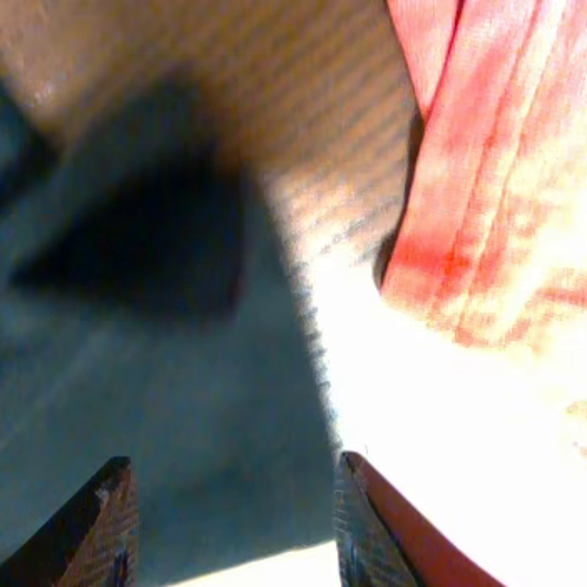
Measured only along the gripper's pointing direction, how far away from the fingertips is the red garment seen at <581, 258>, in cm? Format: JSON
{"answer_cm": 3.5}
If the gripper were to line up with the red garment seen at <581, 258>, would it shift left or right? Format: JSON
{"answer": "right"}
